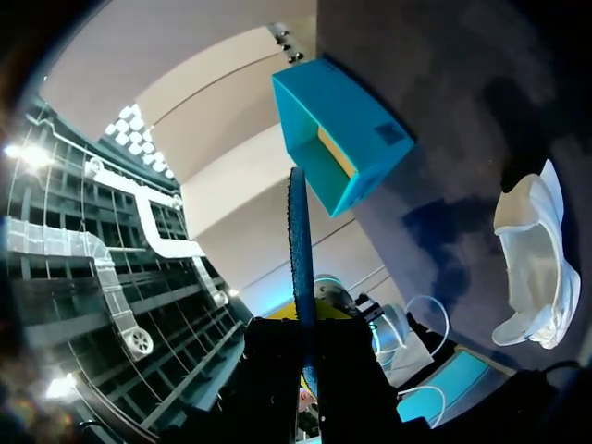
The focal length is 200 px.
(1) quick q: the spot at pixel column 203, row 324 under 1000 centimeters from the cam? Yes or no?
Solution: yes
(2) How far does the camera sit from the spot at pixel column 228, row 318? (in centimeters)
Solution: ~692.1 centimeters
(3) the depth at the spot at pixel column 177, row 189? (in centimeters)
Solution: ~551.8 centimeters
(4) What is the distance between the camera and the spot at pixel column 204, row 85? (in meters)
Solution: ~1.413 meters
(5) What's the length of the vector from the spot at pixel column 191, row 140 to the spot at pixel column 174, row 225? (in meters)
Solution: ~5.096 meters
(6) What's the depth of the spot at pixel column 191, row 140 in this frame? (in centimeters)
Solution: ~163.6 centimeters
